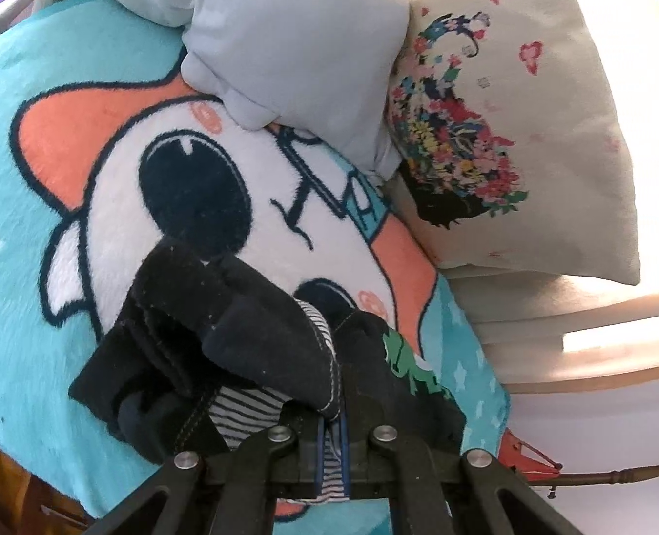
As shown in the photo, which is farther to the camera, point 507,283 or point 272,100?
point 507,283

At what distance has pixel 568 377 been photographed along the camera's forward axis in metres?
0.505

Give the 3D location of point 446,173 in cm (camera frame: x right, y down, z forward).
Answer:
(11.1, -9.2, 26.1)

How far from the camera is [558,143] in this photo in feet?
0.561

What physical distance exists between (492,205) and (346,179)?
0.505 ft

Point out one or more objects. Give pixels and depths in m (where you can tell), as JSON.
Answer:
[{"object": "pale grey pillow", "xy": [296, 41], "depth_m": 0.176}, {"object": "floral pillow", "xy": [505, 128], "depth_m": 0.191}, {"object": "turquoise cartoon blanket", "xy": [3, 280]}, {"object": "pants", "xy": [237, 348], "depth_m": 0.082}]

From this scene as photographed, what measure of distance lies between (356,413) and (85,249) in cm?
16.8

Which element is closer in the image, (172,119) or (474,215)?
(172,119)

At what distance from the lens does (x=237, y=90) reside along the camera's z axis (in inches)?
8.64

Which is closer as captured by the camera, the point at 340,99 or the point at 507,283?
the point at 340,99

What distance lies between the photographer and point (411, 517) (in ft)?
0.143

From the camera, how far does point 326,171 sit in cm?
29.8

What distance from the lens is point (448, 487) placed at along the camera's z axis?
0.058 meters

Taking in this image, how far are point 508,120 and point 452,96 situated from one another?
5.0cm

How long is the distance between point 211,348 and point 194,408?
65mm

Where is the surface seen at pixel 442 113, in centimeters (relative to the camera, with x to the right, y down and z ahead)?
(9.6, -13.4, 22.1)

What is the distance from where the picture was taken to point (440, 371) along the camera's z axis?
0.400 meters

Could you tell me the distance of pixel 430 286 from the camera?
15.93 inches
